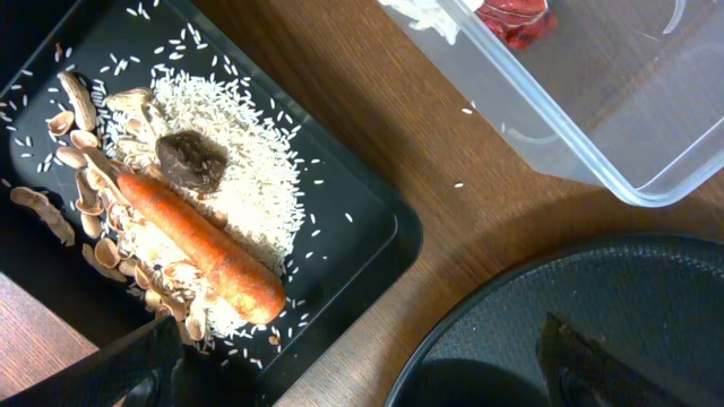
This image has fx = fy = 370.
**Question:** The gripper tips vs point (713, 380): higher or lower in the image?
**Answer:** The gripper tips are higher in the image.

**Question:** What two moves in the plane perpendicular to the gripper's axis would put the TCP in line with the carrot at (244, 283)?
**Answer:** It's 7.1 centimeters to the left and 6.8 centimeters down in the gripper's frame.

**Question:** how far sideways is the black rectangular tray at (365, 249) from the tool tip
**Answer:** It comes to 0.2 centimeters to the right.

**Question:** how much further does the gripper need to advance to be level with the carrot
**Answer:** I'd say 10.7 centimeters.

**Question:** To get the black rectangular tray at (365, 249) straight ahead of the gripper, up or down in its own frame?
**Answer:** It's down.

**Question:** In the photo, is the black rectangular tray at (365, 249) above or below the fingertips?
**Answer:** The black rectangular tray at (365, 249) appears above the fingertips in the photo.

